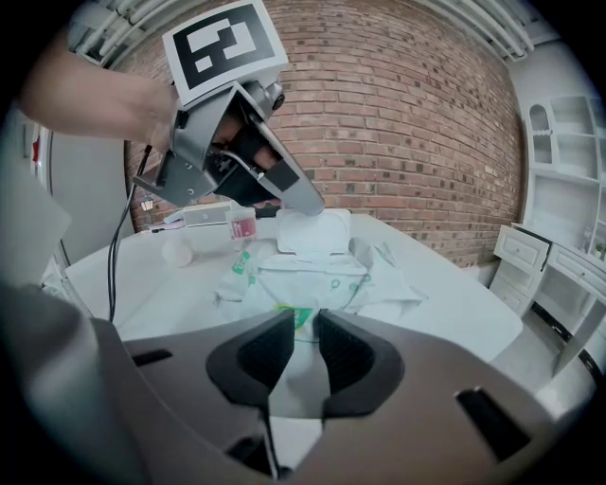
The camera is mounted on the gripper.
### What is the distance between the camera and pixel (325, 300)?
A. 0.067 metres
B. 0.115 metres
B.

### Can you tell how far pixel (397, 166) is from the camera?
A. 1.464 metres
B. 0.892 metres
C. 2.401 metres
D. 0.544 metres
D.

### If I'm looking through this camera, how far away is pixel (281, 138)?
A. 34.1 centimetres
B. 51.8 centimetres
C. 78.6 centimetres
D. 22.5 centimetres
B.

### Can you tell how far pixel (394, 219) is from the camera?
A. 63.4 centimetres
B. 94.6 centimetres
A.

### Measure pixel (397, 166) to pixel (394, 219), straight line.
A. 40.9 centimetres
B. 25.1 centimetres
B.

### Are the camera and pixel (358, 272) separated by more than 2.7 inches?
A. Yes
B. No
A.

